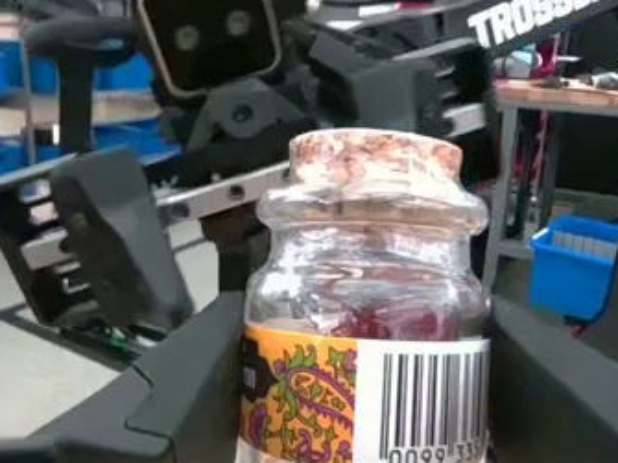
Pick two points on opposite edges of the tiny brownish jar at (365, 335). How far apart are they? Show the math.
True size ≈ 3.6 cm
Endpoints: (246, 331), (486, 341)
Apparent size = √((486 - 246)² + (341 - 331)²) = 240 px
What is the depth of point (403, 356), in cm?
8.3
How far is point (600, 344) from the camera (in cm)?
44.4
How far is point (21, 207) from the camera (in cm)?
19.9
